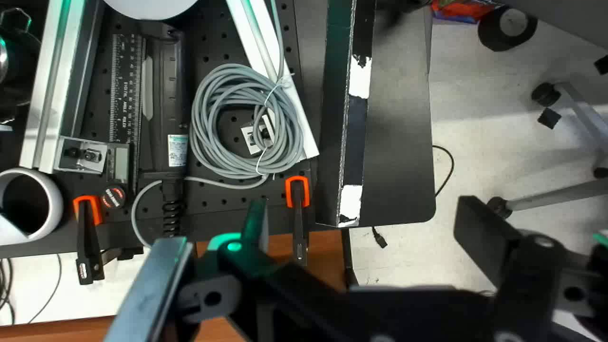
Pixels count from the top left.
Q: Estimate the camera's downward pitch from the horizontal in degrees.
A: 85
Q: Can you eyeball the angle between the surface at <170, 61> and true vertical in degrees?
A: 79
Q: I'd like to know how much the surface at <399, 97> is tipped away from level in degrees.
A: 0
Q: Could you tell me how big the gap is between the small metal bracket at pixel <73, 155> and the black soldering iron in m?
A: 0.05
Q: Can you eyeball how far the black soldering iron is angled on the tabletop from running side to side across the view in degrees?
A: 88
